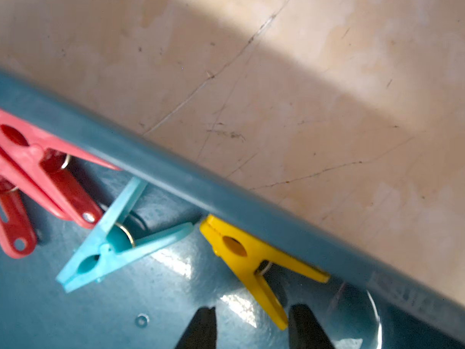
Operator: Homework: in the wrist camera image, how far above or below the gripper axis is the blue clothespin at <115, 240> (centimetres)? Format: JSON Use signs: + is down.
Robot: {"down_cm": -2.0}
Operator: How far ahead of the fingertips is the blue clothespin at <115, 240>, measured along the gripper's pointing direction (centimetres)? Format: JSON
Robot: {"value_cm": 2.2}
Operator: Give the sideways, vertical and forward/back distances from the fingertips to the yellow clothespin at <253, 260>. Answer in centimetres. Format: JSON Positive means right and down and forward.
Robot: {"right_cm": 0.2, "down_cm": -1.3, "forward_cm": 1.9}
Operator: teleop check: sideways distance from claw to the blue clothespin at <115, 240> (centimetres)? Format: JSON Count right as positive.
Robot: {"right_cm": -5.6}
